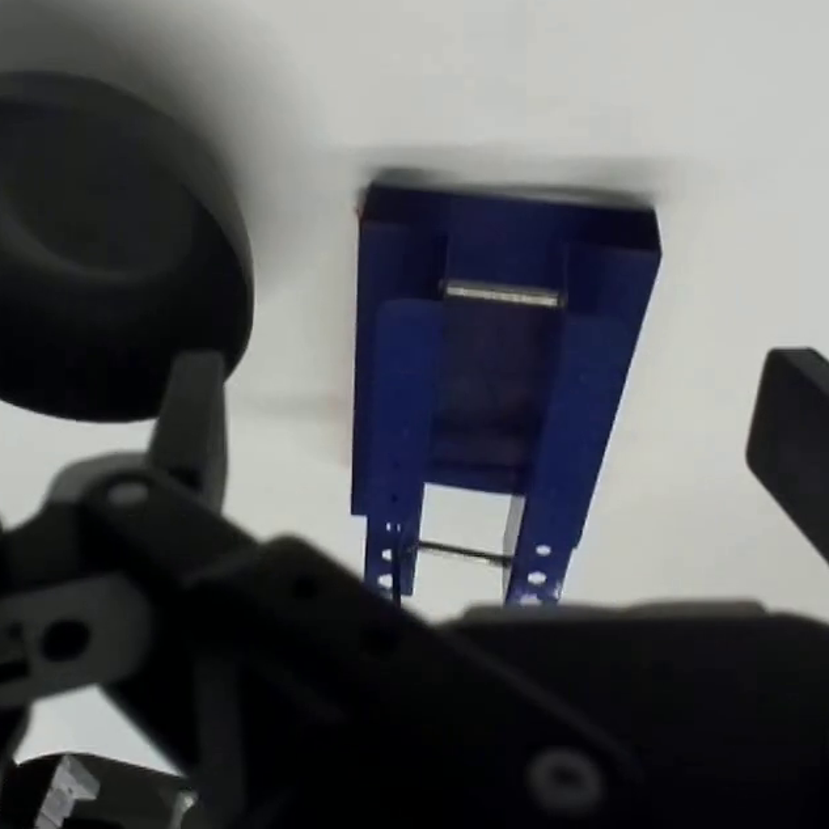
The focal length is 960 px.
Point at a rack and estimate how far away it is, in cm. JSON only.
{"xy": [404, 384], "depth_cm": 43.5}
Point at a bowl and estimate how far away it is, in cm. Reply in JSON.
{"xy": [76, 215], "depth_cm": 44.8}
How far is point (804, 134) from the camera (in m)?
0.376
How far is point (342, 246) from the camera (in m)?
0.440
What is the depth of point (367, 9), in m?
0.370
